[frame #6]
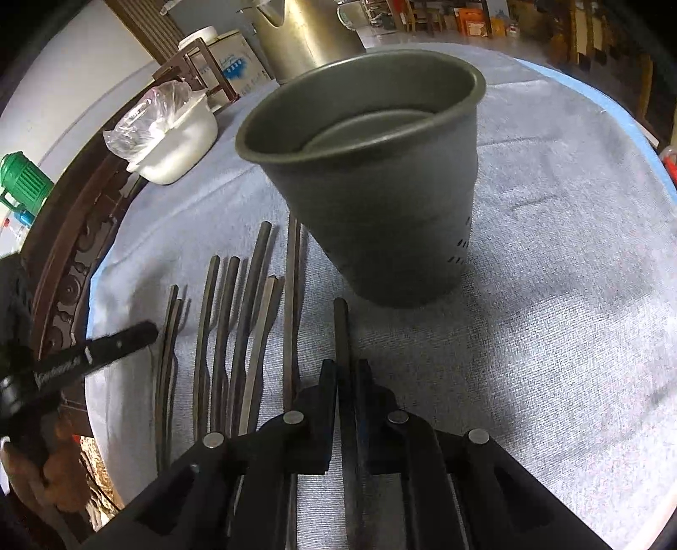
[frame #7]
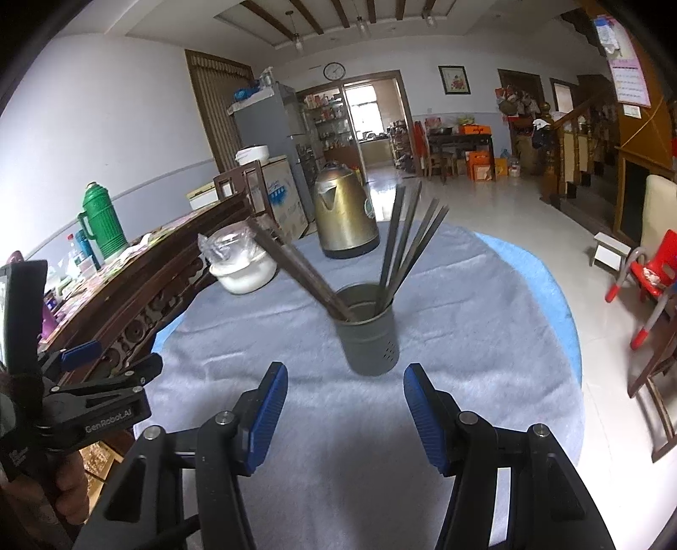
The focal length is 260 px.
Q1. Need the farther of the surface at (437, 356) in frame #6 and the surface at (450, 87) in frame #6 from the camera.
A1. the surface at (437, 356) in frame #6

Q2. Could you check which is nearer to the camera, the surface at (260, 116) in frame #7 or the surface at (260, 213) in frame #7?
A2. the surface at (260, 213) in frame #7

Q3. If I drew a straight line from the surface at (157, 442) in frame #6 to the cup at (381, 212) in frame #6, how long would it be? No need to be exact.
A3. 23 centimetres

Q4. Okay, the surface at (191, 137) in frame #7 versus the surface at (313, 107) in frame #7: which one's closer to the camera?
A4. the surface at (191, 137) in frame #7

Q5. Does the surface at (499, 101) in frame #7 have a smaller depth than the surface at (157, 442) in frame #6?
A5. no

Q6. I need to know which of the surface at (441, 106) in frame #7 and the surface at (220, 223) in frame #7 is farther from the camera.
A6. the surface at (441, 106) in frame #7

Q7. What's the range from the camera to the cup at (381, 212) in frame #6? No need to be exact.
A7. 6 centimetres

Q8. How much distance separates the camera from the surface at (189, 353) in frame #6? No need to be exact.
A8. 17 centimetres

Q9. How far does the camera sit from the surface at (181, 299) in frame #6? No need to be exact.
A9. 20 centimetres

